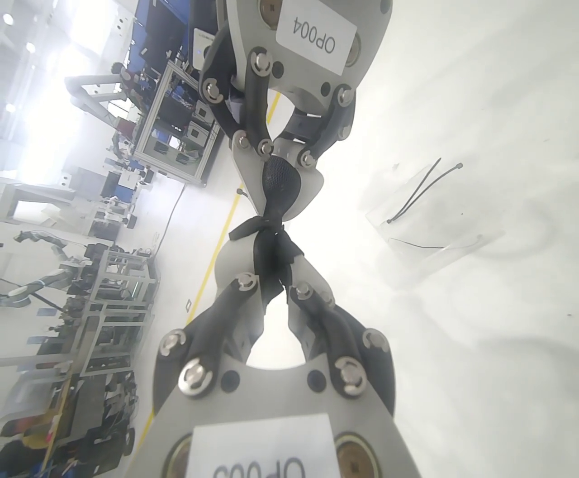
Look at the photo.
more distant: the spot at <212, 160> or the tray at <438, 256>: spot at <212, 160>
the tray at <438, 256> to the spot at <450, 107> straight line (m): 0.21
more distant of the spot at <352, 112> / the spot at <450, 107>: spot at <450, 107>
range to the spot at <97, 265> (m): 3.28
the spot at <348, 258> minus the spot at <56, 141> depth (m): -4.52
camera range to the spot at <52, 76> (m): 4.49
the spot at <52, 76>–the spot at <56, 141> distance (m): 1.38
